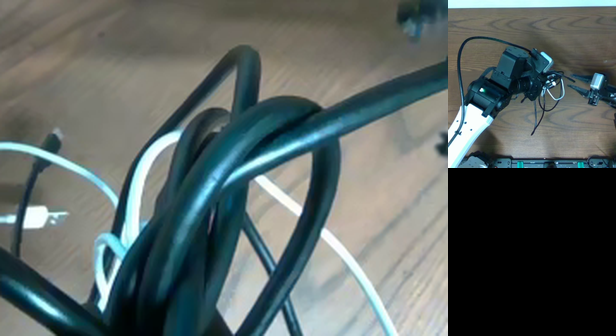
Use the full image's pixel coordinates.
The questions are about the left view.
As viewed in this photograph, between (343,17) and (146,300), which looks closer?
(146,300)

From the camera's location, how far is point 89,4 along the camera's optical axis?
390 mm

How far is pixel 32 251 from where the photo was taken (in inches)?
13.17

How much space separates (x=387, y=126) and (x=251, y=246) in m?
0.147

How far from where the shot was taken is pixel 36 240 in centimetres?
33.7

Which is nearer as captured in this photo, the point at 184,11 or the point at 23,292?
the point at 23,292

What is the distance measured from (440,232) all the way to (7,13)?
0.342 metres

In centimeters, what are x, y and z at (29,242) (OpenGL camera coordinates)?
(-12.1, -4.6, -33.6)

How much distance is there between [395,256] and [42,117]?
258mm

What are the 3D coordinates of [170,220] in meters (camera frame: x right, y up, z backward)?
(-0.008, -0.008, -0.084)

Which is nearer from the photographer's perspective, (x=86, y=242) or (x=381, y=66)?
(x=86, y=242)

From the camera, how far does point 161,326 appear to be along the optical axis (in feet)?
0.258

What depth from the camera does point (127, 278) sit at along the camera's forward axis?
8.1cm

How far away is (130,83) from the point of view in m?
0.383

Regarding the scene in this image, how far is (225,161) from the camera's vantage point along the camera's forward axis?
0.089 metres

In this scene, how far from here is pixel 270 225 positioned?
38.1 cm

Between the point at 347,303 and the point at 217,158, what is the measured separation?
0.318 metres
